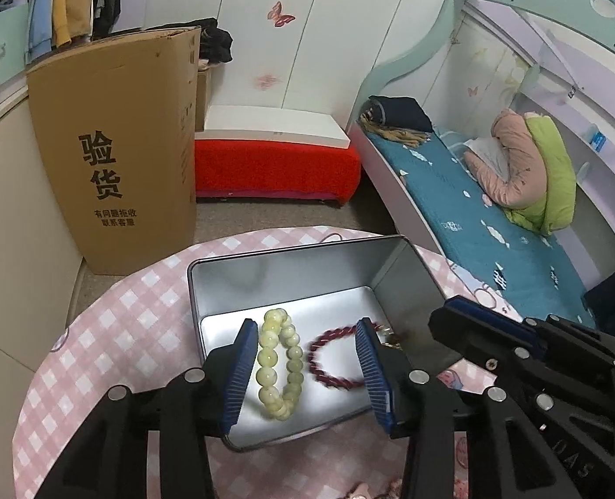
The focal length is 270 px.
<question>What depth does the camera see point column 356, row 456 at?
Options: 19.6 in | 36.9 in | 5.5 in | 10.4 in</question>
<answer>5.5 in</answer>
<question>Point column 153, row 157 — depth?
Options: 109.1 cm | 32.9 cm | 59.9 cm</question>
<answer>59.9 cm</answer>
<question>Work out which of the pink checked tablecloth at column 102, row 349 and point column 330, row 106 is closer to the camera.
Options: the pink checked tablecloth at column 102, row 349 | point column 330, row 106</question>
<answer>the pink checked tablecloth at column 102, row 349</answer>
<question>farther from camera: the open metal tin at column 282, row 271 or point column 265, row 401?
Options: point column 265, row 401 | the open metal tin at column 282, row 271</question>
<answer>the open metal tin at column 282, row 271</answer>
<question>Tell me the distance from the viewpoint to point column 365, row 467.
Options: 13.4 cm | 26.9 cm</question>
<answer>13.4 cm</answer>
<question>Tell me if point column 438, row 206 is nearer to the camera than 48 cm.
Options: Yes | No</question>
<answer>No</answer>
